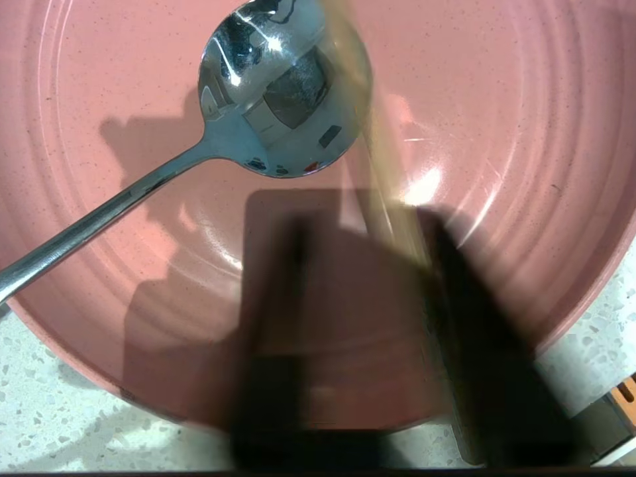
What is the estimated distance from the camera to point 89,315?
0.421 ft

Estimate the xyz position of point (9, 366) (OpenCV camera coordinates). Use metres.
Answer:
(-0.106, 0.044, 0.150)

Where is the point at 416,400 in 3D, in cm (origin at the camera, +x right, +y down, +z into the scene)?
(2.7, 4.4, 11.6)

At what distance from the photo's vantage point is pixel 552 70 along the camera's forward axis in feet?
0.408

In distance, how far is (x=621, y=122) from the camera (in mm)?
113

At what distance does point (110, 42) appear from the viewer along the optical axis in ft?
0.443

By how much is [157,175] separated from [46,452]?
0.347 feet

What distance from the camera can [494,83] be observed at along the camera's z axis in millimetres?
129

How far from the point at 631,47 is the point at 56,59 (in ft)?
0.539

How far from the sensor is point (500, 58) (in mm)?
128

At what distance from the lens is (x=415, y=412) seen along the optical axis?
114mm

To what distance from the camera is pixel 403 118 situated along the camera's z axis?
0.133 m

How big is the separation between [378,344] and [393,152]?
0.060m

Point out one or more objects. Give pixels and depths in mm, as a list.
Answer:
- pink plate (574,166): 123 mm
- grey metal spoon (283,99): 114 mm

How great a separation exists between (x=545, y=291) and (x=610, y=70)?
0.209ft
